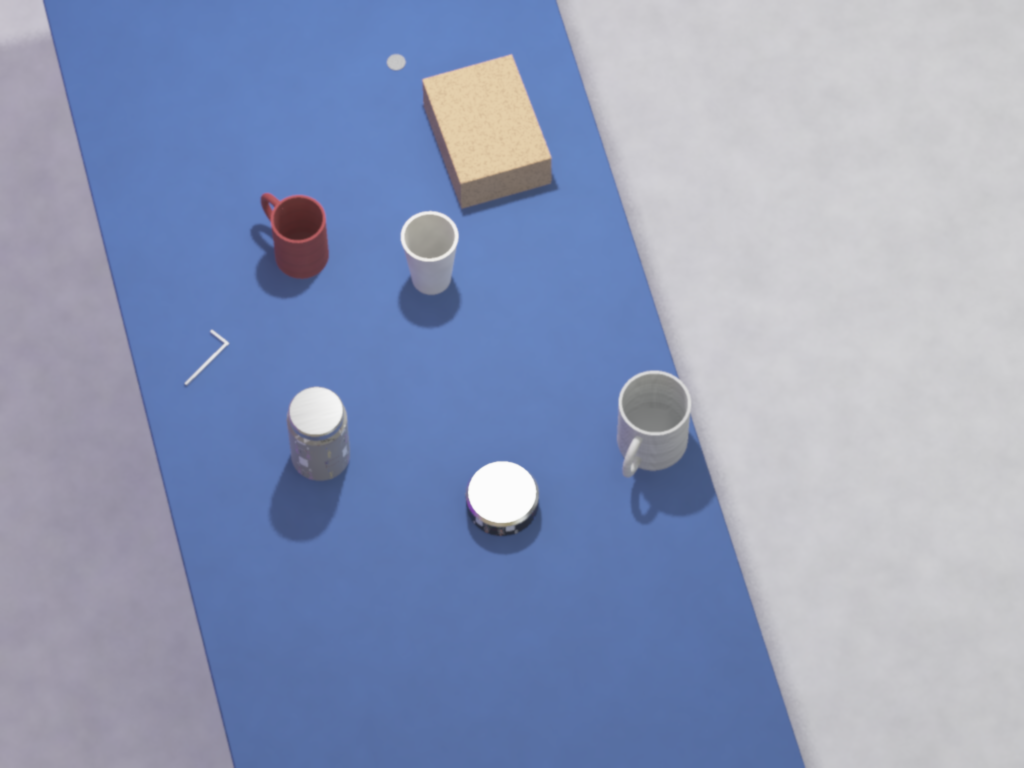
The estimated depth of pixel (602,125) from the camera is 5.31 m.
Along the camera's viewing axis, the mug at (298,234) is 4.45 m out.
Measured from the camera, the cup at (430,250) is 4.42 m away.
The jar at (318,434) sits 4.20 m from the camera.
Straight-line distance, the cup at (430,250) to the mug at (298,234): 0.17 m.
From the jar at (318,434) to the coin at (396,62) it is 0.59 m.
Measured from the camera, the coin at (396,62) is 4.57 m away.
